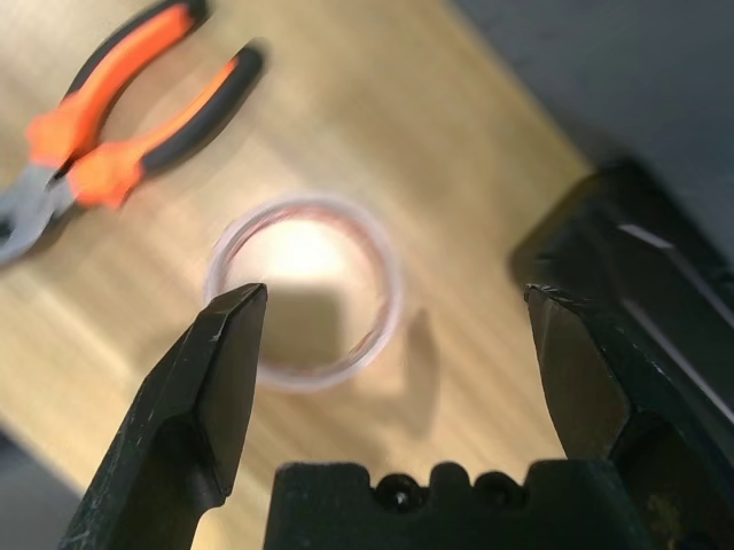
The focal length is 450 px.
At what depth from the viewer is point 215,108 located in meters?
0.20

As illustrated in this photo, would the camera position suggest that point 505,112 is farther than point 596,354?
Yes

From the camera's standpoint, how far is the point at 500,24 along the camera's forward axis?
209 millimetres

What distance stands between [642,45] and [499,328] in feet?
0.44

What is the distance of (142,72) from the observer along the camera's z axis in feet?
0.69

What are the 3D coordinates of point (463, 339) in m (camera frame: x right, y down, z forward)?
(0.050, 0.033, 0.225)

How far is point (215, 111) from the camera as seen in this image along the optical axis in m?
0.20

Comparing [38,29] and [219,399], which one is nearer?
[219,399]

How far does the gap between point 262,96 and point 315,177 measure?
46mm

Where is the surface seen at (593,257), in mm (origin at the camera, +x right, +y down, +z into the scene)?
(104, -7, 205)

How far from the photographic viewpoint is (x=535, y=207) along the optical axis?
235 millimetres

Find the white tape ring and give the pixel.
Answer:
[391,285]

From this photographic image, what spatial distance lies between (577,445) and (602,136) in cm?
17.0

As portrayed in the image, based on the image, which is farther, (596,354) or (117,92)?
(117,92)

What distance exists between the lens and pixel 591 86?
7.79 inches

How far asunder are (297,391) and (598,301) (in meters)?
0.14

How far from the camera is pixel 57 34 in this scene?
204 mm

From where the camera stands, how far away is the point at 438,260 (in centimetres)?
22.6
